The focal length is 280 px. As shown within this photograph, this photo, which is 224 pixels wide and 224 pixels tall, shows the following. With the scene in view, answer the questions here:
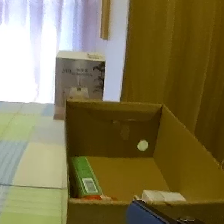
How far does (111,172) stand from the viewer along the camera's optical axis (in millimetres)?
564

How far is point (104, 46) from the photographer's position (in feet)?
4.125

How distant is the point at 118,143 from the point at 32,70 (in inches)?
46.80

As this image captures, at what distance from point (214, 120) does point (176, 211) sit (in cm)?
81.4

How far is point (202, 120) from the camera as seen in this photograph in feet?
3.340

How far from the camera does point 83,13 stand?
158.3cm

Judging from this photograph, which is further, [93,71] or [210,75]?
[210,75]

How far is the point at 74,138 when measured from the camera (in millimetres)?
593

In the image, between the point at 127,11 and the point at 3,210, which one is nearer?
the point at 3,210

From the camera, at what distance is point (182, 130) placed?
19.74 inches

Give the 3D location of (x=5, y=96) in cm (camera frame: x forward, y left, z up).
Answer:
(167.0, 65.4, 10.4)

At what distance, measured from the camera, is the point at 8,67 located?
1.612 meters

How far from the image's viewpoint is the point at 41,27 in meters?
1.573

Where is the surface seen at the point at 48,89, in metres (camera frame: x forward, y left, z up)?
(1.704, 0.384, 0.143)

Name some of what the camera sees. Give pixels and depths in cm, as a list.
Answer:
- open cardboard box [151,171]: 58.7 cm
- white appliance box [80,79]: 74.2 cm
- green carton [85,177]: 43.2 cm

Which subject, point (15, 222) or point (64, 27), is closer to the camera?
point (15, 222)

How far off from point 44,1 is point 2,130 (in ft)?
3.653

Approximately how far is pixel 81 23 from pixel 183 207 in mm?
1468
